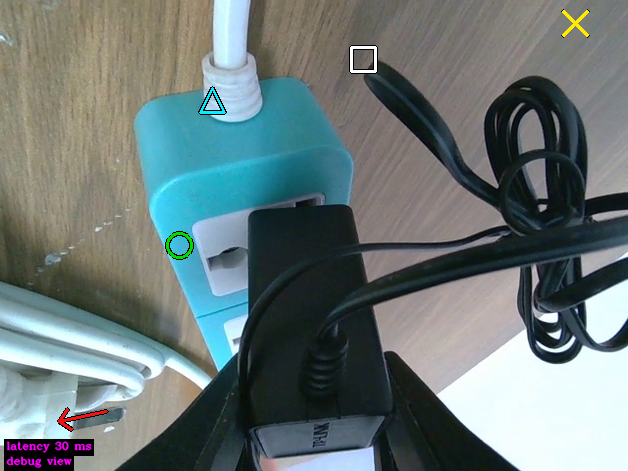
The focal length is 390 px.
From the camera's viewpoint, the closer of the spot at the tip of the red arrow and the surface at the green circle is the surface at the green circle.
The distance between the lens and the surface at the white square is 10.8 centimetres.
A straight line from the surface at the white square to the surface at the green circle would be 7.2 centimetres long.
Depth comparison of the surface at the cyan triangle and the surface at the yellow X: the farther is the surface at the yellow X.
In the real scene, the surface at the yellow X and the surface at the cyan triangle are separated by 12.3 centimetres, point to point.
